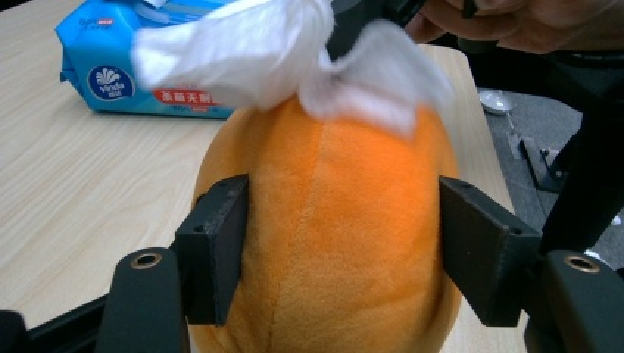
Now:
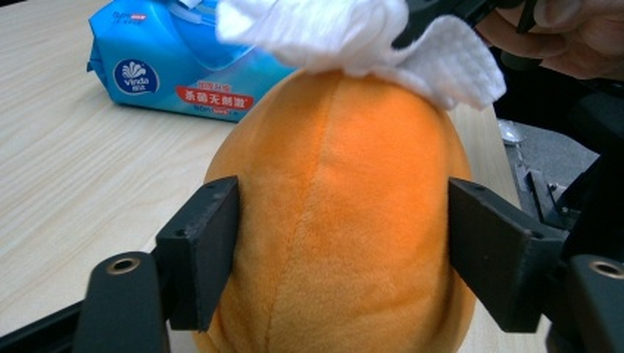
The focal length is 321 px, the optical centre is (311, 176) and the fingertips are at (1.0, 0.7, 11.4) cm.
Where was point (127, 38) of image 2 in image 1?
[96, 45]
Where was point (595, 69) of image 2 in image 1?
[552, 43]
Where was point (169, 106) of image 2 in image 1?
[148, 109]
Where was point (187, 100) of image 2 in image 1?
[165, 101]
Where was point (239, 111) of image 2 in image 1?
[218, 107]
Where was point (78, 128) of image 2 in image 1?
[59, 140]
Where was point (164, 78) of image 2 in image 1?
[138, 82]
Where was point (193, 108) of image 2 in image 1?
[172, 108]
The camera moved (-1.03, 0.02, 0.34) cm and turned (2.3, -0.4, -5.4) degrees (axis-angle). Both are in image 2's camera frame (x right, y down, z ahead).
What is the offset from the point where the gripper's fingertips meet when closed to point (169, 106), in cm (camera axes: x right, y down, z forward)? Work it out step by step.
Match in image 1: (148, 109)
Lens distortion: small
With the camera's turn undone = (148, 109) rotated by (-2.3, 0.4, 5.4) degrees = (158, 108)
Shift in x = 158 - 169 = -11 px
Pixels from centre = 158 - 311 = -153 px
Depth = (focal length × move right - pixels from centre × move ahead) / shift = (321 × (-1.03) - (-153) × 0.34) / (-11) = (-330.63 - (-52.02)) / (-11) = -278.61 / (-11) = 25.3 cm
Right of the camera = (x - centre x) × depth / focal length = (169 - 311) × 25.3 / 321 = -11.2 cm
Down from the camera = (y - centre y) × depth / focal length = (106 - 176) × 25.3 / 321 = -5.5 cm
From the fingertips = (right, down, depth) - fingertips = (-11.2, -5.5, 25.3) - (1.0, 0.7, 11.4) = (-12.2, -6.2, 13.9) cm
Between the fingers? no
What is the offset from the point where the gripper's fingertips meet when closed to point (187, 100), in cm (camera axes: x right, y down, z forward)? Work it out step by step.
Match in image 1: (165, 101)
Lens distortion: small
With the camera's turn undone = (165, 101) rotated by (-2.3, 0.4, 5.4) degrees = (176, 102)
Shift in x = 176 - 187 = -11 px
Pixels from centre = 176 - 311 = -135 px
Depth = (focal length × move right - pixels from centre × move ahead) / shift = (321 × (-1.03) - (-135) × 0.34) / (-11) = (-330.63 - (-45.9)) / (-11) = -284.73 / (-11) = 25.9 cm
Right of the camera = (x - centre x) × depth / focal length = (187 - 311) × 25.9 / 321 = -10.0 cm
Down from the camera = (y - centre y) × depth / focal length = (100 - 176) × 25.9 / 321 = -6.1 cm
From the fingertips = (right, down, depth) - fingertips = (-10.0, -6.1, 25.9) - (1.0, 0.7, 11.4) = (-11.0, -6.8, 14.5) cm
Between the fingers? no
